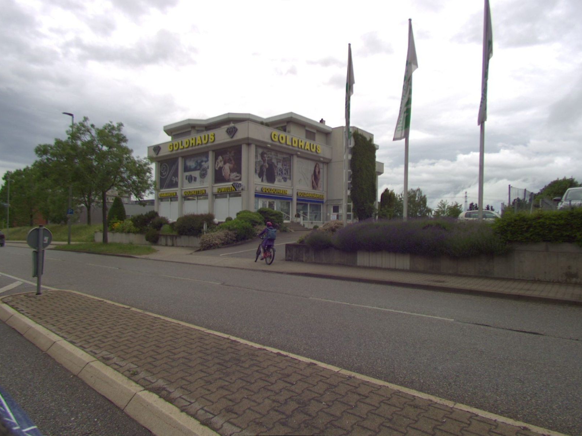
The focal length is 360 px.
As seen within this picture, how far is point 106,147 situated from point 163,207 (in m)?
19.8

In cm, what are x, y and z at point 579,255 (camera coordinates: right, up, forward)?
(726, -92, 921)

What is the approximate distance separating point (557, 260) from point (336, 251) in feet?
22.1

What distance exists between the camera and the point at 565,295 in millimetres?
7867

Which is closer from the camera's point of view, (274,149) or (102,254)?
(102,254)

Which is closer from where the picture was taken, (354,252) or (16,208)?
(354,252)

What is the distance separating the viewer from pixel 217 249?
22.1 meters

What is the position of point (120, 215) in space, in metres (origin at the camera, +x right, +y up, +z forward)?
(-19.56, 0.28, 41.47)

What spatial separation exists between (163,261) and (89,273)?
16.6ft

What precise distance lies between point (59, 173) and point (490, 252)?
2421cm

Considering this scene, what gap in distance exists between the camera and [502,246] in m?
10.1

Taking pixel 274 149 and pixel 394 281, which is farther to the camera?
pixel 274 149

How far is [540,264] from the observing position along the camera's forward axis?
31.9 feet

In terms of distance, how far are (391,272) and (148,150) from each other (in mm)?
38300

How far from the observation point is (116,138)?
2418 cm

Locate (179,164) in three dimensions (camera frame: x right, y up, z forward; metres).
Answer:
(-12.14, 5.64, 39.42)

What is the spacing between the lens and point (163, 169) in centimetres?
4212

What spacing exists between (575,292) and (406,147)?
269 inches

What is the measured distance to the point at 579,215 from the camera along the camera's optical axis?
9264 mm

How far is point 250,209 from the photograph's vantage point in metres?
32.9

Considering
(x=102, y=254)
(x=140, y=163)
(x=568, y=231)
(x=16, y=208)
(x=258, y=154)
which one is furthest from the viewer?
(x=16, y=208)

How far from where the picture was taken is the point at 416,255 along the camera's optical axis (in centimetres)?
1182

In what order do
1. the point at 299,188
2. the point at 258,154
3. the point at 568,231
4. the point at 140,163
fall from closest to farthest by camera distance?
the point at 568,231
the point at 140,163
the point at 258,154
the point at 299,188
